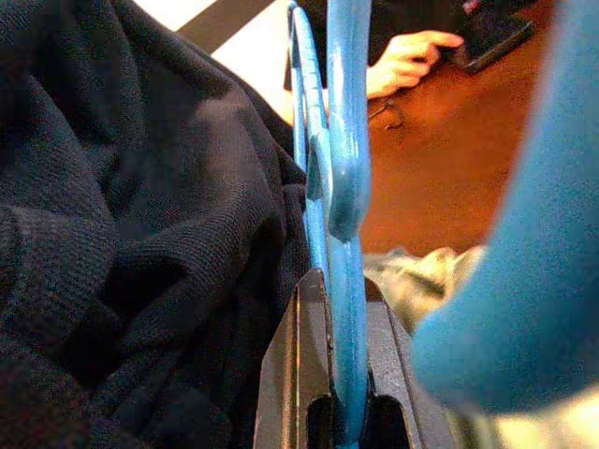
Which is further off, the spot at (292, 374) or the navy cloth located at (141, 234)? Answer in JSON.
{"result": "navy cloth located at (141, 234)"}
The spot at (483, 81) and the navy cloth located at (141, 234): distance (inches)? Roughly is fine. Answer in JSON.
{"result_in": 19}
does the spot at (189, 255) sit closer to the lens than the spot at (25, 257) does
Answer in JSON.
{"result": false}
